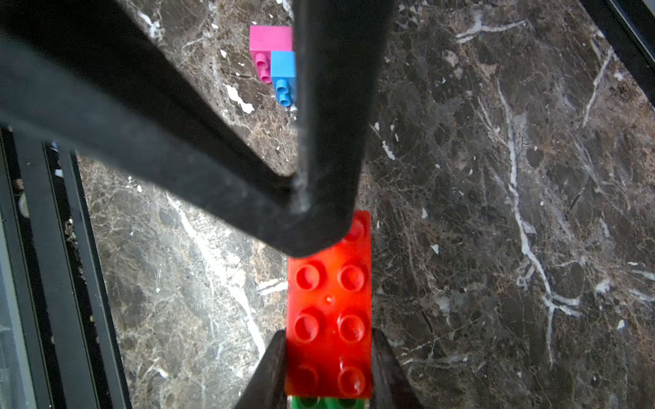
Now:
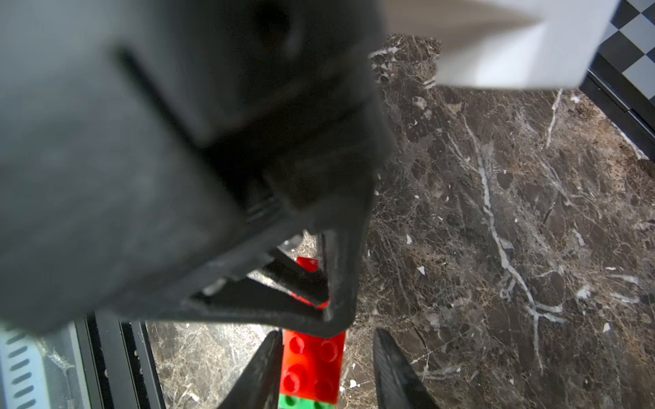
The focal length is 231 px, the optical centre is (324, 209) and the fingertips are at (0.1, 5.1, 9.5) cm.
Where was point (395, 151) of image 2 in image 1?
[418, 111]
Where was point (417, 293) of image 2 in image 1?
[428, 274]
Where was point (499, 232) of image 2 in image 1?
[522, 215]
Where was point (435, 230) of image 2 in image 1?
[454, 206]
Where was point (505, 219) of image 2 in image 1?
[530, 200]
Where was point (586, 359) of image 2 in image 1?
[597, 355]
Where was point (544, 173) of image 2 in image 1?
[577, 155]
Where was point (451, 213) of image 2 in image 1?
[473, 188]
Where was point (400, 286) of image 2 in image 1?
[410, 265]
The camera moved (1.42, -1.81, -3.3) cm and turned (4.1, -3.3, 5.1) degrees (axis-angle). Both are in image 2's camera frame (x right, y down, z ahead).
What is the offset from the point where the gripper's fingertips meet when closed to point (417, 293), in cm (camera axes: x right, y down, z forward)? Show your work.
In image 1: (428, 274)
Lens distortion: small
Without the rotation = (428, 274) rotated by (-4.1, 3.3, -5.1) degrees = (453, 284)
Disparity in x = 453 - 417 = 36 px
Pixels from centre = 453 - 324 = 129 px
Depth = (focal length * move right - pixels from centre * move ahead) / disparity = (231 * 1.42 - 129 * (-3.3)) / 36 = (328.02 - (-425.7)) / 36 = 753.72 / 36 = 20.9 cm
Right of the camera: about 8.4 cm
Down from the camera: about 7.1 cm
From the fingertips = (right, down, depth) - fingertips = (8.4, 7.1, 20.9) - (0.1, 5.1, 9.5) = (8.3, 2.0, 11.4) cm
Would the fingertips close on that exact spot? no
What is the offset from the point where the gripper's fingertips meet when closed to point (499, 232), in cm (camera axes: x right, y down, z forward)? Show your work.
In image 1: (522, 215)
Lens distortion: small
Without the rotation = (522, 215) rotated by (-4.1, 3.3, -5.1) degrees = (547, 213)
Disparity in x = 547 - 499 = 48 px
Pixels from centre = 547 - 324 = 223 px
Depth = (focal length * move right - pixels from centre * move ahead) / disparity = (231 * 1.42 - 223 * (-3.3)) / 48 = (328.02 - (-735.9)) / 48 = 1063.92 / 48 = 22.2 cm
Right of the camera: about 16.9 cm
Down from the camera: about 2.0 cm
From the fingertips = (right, down, depth) - fingertips = (16.9, 2.0, 22.2) - (0.1, 5.1, 9.5) = (16.8, -3.1, 12.7) cm
Would the fingertips close on that exact spot? no
